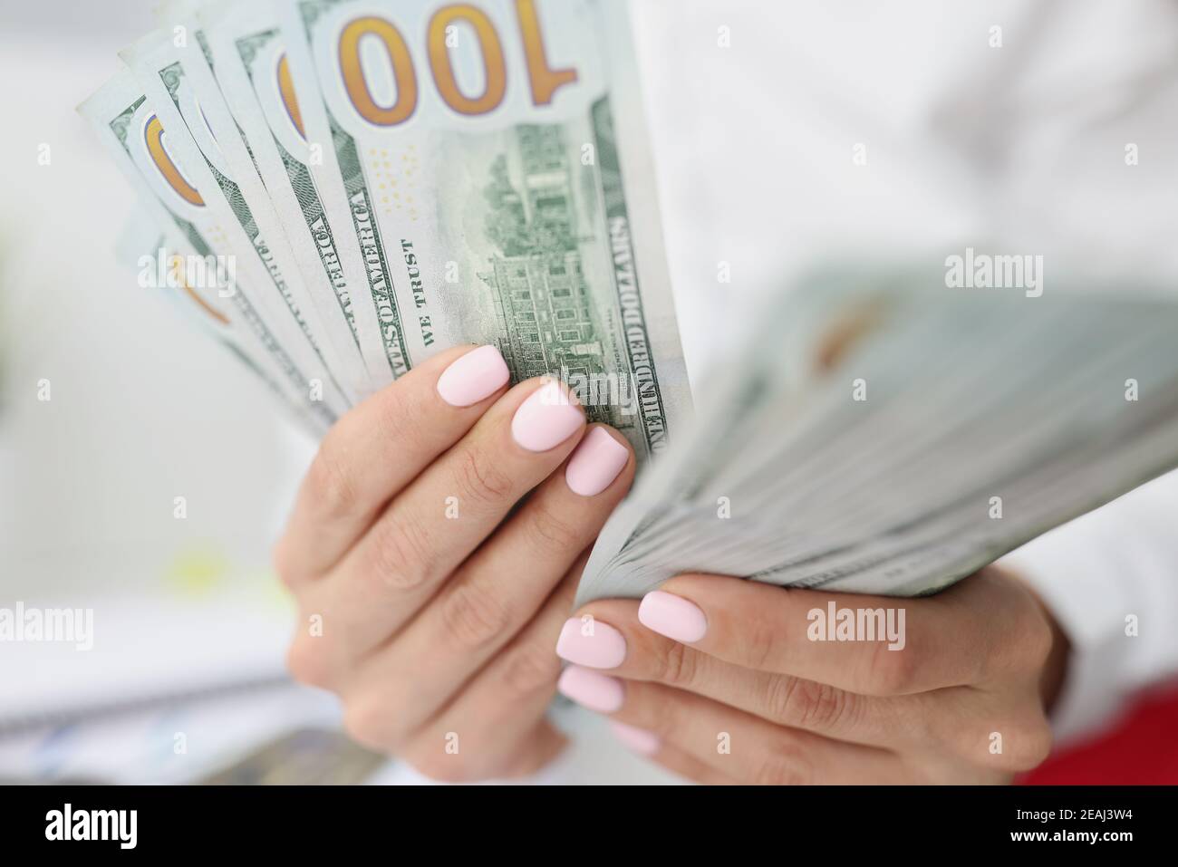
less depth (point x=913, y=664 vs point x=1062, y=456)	point x=1062, y=456
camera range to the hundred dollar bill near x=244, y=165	9.4 inches
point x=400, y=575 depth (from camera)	10.6 inches
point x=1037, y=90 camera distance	13.0 inches
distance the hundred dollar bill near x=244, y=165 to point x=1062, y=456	6.7 inches
